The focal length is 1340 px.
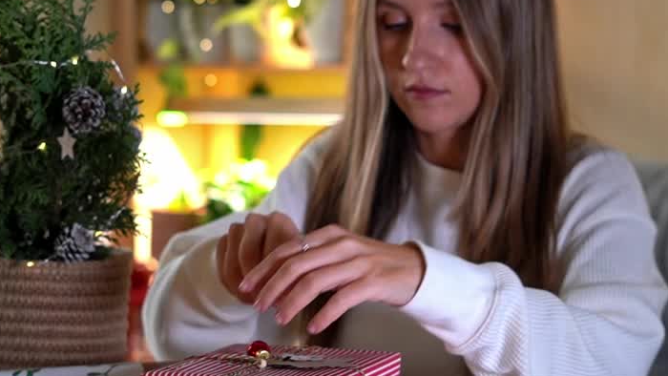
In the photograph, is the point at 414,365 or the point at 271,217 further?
the point at 414,365

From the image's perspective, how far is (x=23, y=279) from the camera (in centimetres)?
127

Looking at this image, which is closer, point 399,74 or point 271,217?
point 271,217

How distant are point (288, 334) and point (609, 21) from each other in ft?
3.20

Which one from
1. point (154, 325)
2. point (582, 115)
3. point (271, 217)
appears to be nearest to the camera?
point (271, 217)

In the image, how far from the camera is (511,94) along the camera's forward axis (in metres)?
1.62

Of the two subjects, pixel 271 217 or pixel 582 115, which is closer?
pixel 271 217

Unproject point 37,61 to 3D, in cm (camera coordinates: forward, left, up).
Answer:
(129, 28, 12)

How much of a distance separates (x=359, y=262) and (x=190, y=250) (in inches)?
21.3

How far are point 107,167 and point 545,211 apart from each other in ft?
1.77

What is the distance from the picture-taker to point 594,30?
2364 mm

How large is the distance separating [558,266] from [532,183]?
5.4 inches

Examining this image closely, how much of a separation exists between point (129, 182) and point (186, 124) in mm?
1939

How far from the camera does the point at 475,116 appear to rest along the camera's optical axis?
1643mm

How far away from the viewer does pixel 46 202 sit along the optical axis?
1281 mm

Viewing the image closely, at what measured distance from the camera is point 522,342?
119 centimetres

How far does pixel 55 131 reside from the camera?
1.30 m

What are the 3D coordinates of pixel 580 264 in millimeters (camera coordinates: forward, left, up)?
(1446, -266, -83)

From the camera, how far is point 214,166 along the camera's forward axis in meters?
3.31

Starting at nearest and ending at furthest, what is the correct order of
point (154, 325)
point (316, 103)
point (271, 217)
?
point (271, 217)
point (154, 325)
point (316, 103)

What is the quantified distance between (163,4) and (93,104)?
1.88 m

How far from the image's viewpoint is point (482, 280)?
114 cm

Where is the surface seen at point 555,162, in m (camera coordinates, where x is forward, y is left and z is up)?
(1.62, -0.27, 0.03)
